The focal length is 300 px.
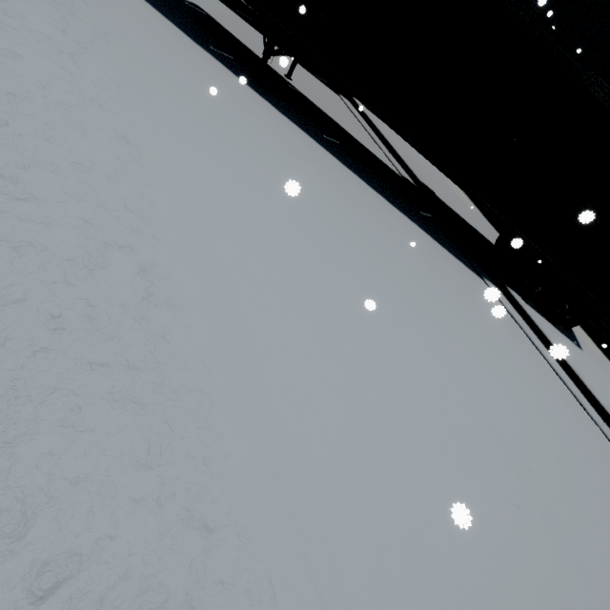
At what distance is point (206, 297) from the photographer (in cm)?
340

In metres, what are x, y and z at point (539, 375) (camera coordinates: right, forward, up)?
(5.41, 7.03, -1.61)

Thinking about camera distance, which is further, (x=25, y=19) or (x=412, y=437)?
(x=25, y=19)

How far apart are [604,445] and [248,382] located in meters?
8.36

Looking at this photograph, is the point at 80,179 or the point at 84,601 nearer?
the point at 84,601

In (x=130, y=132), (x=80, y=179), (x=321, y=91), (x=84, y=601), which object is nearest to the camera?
(x=84, y=601)

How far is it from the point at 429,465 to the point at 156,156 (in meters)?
5.47

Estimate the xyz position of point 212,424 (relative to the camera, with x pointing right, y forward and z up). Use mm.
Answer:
(-808, 2650, -1039)

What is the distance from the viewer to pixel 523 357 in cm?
711

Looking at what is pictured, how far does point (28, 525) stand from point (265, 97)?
9059mm

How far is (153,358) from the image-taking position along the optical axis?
2645 mm

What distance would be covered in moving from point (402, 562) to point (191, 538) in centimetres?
205

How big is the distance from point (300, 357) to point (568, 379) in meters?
7.83

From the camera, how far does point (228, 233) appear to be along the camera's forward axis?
4.21m

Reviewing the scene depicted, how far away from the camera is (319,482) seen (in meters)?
2.89

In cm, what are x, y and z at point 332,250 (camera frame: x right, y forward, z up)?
(48, 538, 97)

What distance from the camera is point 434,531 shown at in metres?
3.24

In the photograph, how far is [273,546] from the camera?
2404 mm

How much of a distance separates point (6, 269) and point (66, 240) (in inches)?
20.6

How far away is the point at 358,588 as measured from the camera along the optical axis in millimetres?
2555

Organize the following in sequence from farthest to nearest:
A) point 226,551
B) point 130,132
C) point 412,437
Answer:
point 130,132, point 412,437, point 226,551

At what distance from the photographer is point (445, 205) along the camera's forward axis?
10234 mm

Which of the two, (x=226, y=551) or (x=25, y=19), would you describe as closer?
(x=226, y=551)
